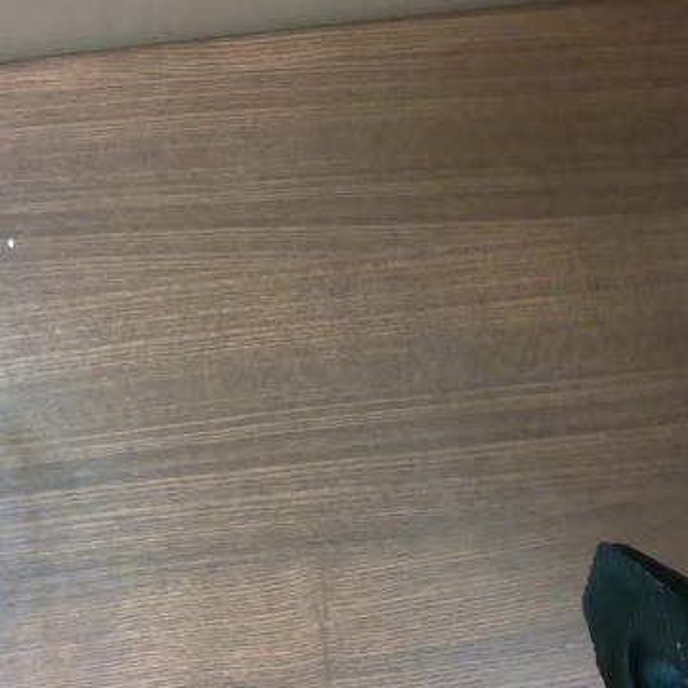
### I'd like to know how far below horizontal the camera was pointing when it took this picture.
74 degrees

